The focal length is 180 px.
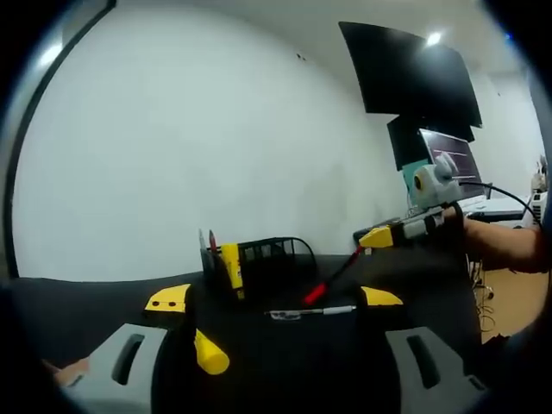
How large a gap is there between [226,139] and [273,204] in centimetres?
35.3

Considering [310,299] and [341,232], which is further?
[341,232]

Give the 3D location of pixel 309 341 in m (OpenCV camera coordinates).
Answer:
(0.033, 0.151, 0.163)

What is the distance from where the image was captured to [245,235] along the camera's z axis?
0.703m

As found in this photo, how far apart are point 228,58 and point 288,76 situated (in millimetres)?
459

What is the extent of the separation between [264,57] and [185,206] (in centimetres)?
109.4

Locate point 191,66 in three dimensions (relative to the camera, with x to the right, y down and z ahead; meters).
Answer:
(-0.418, -0.664, 0.599)

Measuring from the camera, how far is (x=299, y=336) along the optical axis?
0.175m

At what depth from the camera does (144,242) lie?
0.446m

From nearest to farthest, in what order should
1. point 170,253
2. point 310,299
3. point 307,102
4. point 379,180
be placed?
point 310,299 < point 170,253 < point 307,102 < point 379,180

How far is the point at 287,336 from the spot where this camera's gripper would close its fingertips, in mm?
118

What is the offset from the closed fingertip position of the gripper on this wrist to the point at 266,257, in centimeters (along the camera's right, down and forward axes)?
(-3.3, 7.7, 32.5)

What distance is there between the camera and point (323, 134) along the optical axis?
1138 mm

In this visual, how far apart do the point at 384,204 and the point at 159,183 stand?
1872 millimetres

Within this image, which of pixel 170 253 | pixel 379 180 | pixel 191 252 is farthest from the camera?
pixel 379 180

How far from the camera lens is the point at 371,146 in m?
1.629

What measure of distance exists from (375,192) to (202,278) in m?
1.588

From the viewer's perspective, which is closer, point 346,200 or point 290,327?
point 290,327

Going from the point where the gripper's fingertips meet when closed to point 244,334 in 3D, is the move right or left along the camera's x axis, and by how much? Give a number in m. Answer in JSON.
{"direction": "left", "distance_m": 0.043}

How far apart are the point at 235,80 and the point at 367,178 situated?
129.5cm

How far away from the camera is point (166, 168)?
0.527 m

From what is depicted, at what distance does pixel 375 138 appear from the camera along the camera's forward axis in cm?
172.7

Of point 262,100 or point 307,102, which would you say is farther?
point 307,102

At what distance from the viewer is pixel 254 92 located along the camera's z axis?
82.3 centimetres

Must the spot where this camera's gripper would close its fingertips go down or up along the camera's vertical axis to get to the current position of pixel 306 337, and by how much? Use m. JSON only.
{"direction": "down", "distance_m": 0.102}

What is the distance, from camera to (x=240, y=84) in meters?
0.774

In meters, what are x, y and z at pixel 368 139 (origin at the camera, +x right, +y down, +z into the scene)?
(0.906, -0.690, 1.618)
